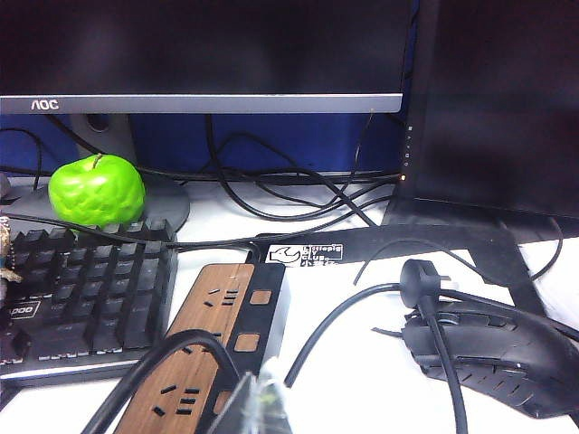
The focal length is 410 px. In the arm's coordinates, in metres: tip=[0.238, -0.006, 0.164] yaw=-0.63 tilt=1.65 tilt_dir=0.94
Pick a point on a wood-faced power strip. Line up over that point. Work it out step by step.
Wood-faced power strip: at (195, 369)
Spot straight below the gripper: below the image
Gap right in the image: about -0.054 m
Gap up in the image: about 0.107 m
Image right, in the arm's axes = (cos(yaw), sin(yaw)) = (cos(-0.63), sin(-0.63)) = (0.808, -0.589)
Image up, in the arm's axes = (-sin(yaw), cos(yaw)) = (0.589, 0.808)
Move = gap right * image right + gap up * image up = -0.054 * (0.808, -0.589) + 0.107 * (0.589, 0.808) = (0.019, 0.118) m
Goal = tip + move = (0.238, -0.006) + (0.019, 0.118) = (0.257, 0.112) m
Distance to move = sqrt(0.019^2 + 0.118^2) = 0.120 m
Lined up already (within 0.02 m)? 0.120 >= 0.02, so no
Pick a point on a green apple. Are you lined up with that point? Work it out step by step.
Green apple: at (97, 190)
Spot straight below the gripper: below the image
Gap right in the image: about -0.171 m
Gap up in the image: about 0.259 m
Image right, in the arm's axes = (cos(yaw), sin(yaw)) = (cos(-0.63), sin(-0.63)) = (0.808, -0.589)
Image up, in the arm's axes = (-sin(yaw), cos(yaw)) = (0.589, 0.808)
Move = gap right * image right + gap up * image up = -0.171 * (0.808, -0.589) + 0.259 * (0.589, 0.808) = (0.014, 0.310) m
Goal = tip + move = (0.238, -0.006) + (0.014, 0.310) = (0.252, 0.304) m
Distance to move = sqrt(0.014^2 + 0.310^2) = 0.310 m
Lined up (within 0.02 m)? 0.310 >= 0.02, so no
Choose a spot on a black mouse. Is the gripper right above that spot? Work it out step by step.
Black mouse: at (493, 352)
Spot straight below the gripper: below the image
Gap right in the image: about 0.126 m
Gap up in the image: about 0.124 m
Image right, in the arm's axes = (cos(yaw), sin(yaw)) = (cos(-0.63), sin(-0.63)) = (0.808, -0.589)
Image up, in the arm's axes = (-sin(yaw), cos(yaw)) = (0.589, 0.808)
Move = gap right * image right + gap up * image up = 0.126 * (0.808, -0.589) + 0.124 * (0.589, 0.808) = (0.175, 0.026) m
Goal = tip + move = (0.238, -0.006) + (0.175, 0.026) = (0.413, 0.020) m
Distance to move = sqrt(0.175^2 + 0.026^2) = 0.177 m
Lined up (within 0.02 m)? 0.177 >= 0.02, so no
